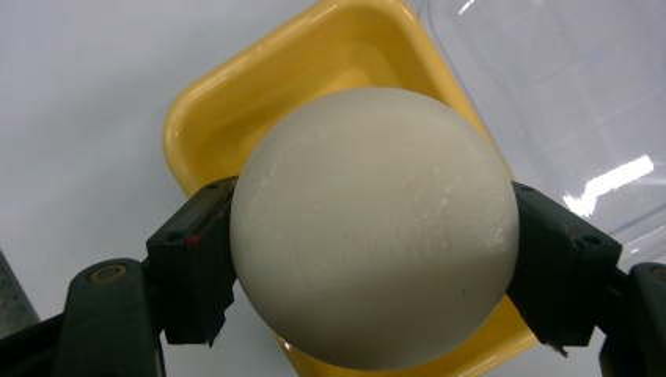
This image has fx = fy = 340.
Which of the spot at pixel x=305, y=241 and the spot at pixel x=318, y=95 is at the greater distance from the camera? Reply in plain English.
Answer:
the spot at pixel x=318, y=95
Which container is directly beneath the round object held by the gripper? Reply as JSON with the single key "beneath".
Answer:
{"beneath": "yellow tray"}
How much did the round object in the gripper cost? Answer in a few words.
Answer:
Can't tell from the photo.
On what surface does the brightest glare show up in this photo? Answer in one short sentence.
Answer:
The brightest glare is on the clear plastic at the right.
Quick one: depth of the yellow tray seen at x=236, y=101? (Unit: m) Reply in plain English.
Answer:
The depth is 0.12 m.
